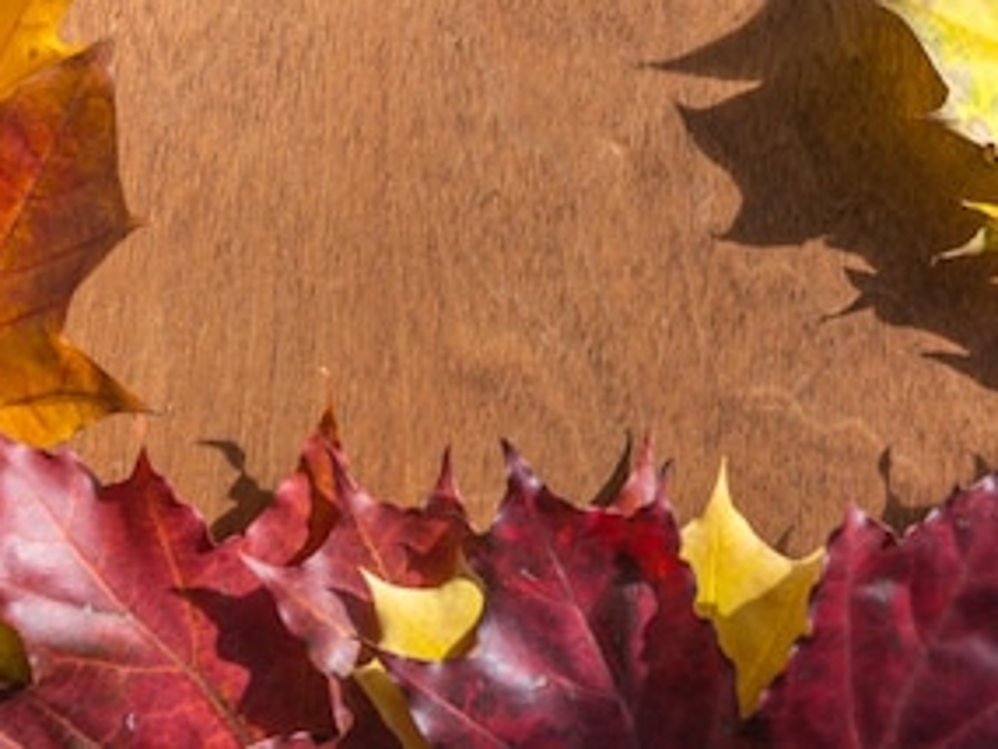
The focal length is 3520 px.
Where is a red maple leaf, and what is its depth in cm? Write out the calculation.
Position in the image: (348, 547)
Endpoints: (274, 596), (453, 484)
Apparent size = √((453 - 274)² + (596 - 484)²) = 211 px
True size ≈ 3.4 cm
Distance = focal length × true size / apparent size = 3520 × 3.4 / 211 = 56.7 cm
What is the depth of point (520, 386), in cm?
60.4
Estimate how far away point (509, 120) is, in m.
0.618
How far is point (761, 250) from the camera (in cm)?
60.8
